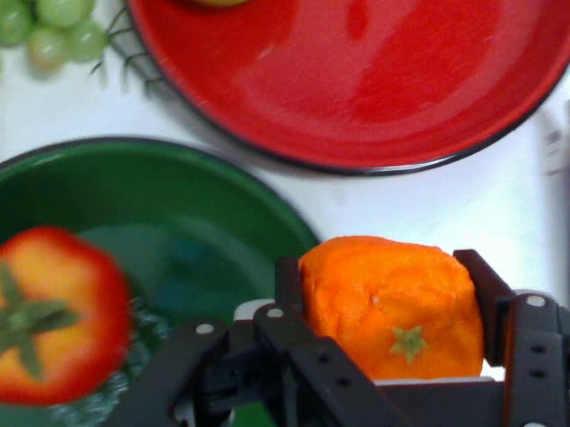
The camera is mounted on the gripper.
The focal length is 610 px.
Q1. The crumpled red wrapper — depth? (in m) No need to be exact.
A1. I can't tell, because I don't see any crumpled red wrapper.

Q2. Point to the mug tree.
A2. The camera can't see the mug tree from here.

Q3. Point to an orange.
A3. 393,304

